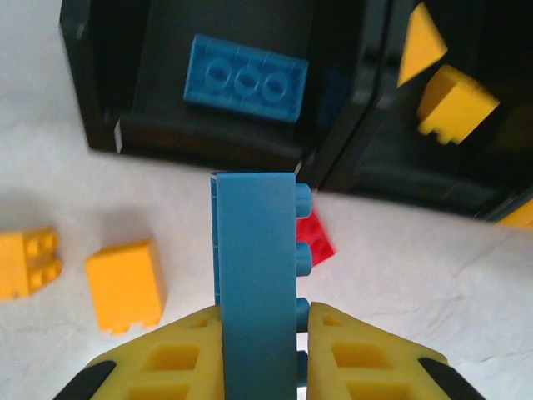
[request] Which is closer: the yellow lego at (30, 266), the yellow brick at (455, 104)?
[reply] The yellow lego
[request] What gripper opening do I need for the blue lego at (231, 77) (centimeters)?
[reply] 3.6 cm
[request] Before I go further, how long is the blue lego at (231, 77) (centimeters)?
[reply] 6.3 cm
